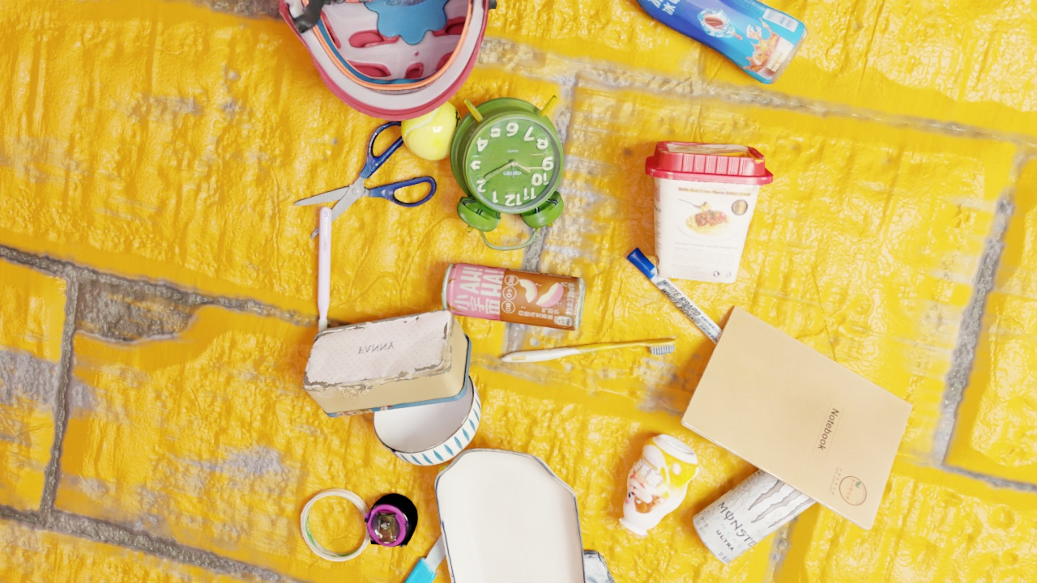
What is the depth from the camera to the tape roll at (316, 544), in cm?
87.7
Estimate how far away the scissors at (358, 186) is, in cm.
82.7
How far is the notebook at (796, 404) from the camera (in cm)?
75.1
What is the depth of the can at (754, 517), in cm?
77.8
